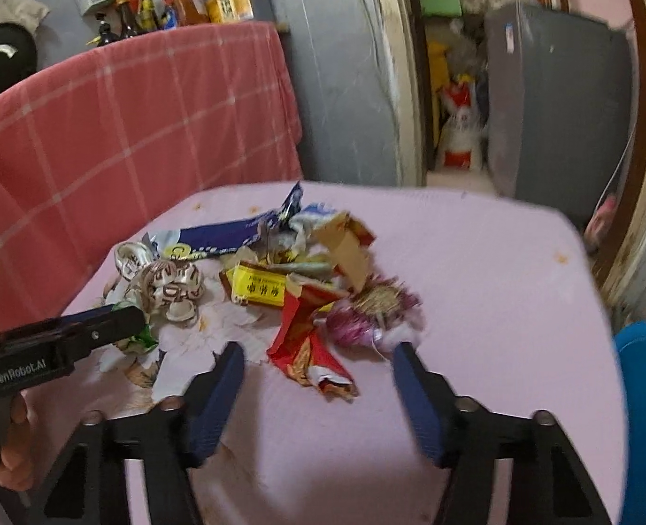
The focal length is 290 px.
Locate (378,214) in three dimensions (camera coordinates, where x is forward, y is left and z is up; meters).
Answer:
(0.234, -0.046, 0.039)

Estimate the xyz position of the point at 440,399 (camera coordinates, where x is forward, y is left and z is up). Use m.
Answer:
(0.077, -0.037, -0.042)

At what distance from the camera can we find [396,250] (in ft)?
0.634

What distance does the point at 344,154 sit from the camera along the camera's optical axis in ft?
2.201

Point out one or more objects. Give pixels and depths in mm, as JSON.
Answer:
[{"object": "red wrapper", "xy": [306, 343], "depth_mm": 125}, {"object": "pink-gold foil wad", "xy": [376, 314], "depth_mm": 129}]

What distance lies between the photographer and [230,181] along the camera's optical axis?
45.2 cm

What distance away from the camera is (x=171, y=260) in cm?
17.8

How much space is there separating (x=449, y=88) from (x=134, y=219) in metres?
1.466

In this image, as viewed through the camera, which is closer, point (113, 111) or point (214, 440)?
point (214, 440)

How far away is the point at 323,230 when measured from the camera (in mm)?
146

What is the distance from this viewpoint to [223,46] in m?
0.341

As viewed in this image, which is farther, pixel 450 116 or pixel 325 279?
pixel 450 116

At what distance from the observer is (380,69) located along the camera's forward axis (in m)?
0.506

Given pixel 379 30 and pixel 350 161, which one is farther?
pixel 350 161

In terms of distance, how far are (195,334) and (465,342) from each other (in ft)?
0.493

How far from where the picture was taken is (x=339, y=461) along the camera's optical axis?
3.70 inches

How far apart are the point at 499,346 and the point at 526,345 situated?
0.016 m

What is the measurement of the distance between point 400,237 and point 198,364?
0.157 metres
